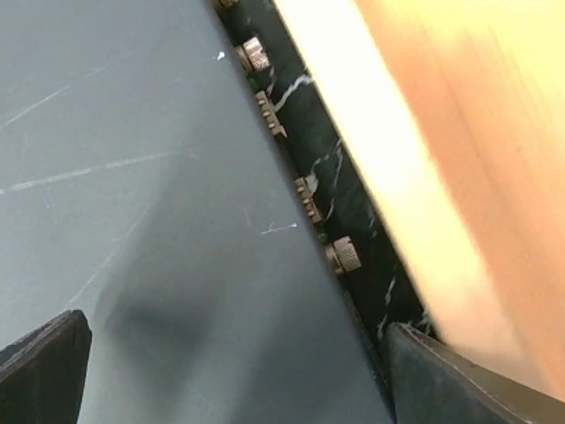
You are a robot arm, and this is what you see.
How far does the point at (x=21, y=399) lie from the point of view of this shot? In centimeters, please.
Approx. 9.7 cm.

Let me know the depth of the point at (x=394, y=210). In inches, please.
Approx. 5.1 in.

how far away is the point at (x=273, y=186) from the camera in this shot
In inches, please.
Approx. 5.9 in.

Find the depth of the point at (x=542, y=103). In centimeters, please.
Approx. 16.9 cm.

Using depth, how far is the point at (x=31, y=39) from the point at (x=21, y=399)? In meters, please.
Approx. 0.109 m.

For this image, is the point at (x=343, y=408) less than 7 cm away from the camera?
No.

